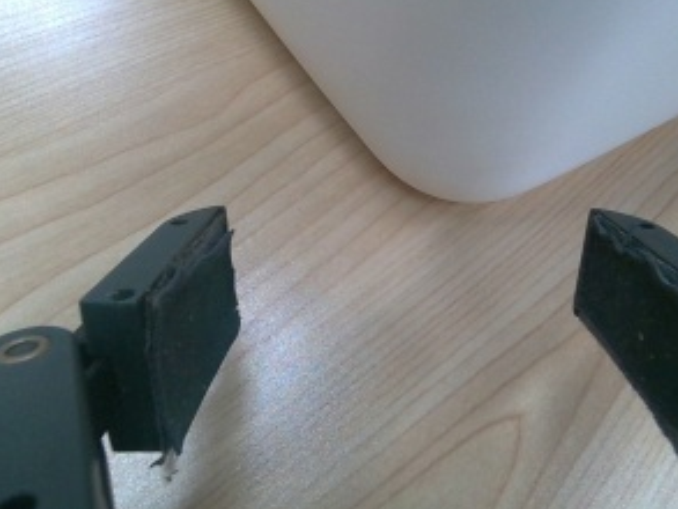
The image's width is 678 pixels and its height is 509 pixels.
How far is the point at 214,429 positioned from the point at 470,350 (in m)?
0.066

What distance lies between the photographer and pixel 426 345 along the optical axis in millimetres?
129

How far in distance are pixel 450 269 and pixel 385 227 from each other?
2.2 centimetres

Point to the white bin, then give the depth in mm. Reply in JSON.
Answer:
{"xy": [531, 63], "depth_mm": 94}

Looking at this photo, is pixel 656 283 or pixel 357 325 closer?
pixel 656 283

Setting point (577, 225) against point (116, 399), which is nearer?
point (116, 399)

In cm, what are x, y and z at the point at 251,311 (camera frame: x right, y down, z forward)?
(-2.2, 1.4, 12.9)

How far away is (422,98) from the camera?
11.3cm

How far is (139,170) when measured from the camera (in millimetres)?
145

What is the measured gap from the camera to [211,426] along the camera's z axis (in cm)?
11.5

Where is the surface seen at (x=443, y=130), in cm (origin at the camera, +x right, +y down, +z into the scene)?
(2.5, -2.9, 11.7)

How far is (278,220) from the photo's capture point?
142mm

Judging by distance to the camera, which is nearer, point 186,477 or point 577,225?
point 186,477

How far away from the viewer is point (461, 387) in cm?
12.5

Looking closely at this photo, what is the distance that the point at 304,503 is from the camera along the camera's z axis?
0.109 m

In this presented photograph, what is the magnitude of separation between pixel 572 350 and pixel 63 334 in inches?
4.69

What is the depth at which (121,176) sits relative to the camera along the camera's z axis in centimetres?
14.4

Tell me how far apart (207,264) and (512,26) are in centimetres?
7.0
